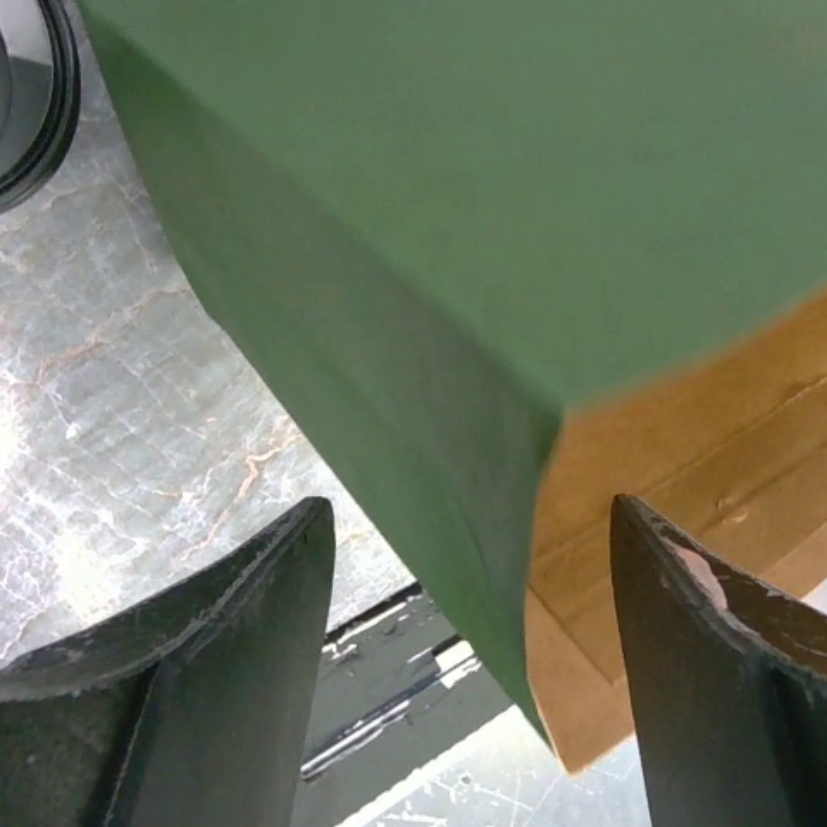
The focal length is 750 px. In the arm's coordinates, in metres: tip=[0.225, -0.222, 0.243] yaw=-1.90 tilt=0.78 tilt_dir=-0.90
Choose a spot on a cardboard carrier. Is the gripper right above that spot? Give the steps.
Cardboard carrier: at (519, 207)
Spot straight below the gripper: (235, 347)
Offset right in the picture ≈ 0.009 m
Offset up in the picture ≈ 0.058 m
Picture right, in the arm's axes = (cos(yaw), sin(yaw)) = (cos(-1.90), sin(-1.90)) = (-0.323, -0.946)
Picture up, in the arm's axes = (-sin(yaw), cos(yaw)) = (0.946, -0.323)
Move = offset right × picture right + offset up × picture up = 0.009 × (-0.323, -0.946) + 0.058 × (0.946, -0.323) = (0.052, -0.027) m
Goal = tip + move = (0.225, -0.222) + (0.052, -0.027) = (0.277, -0.249) m
Distance to move = √(0.052² + (-0.027)²) = 0.059 m
Lined up (within 0.02 m)? 0.059 ≥ 0.02, so no
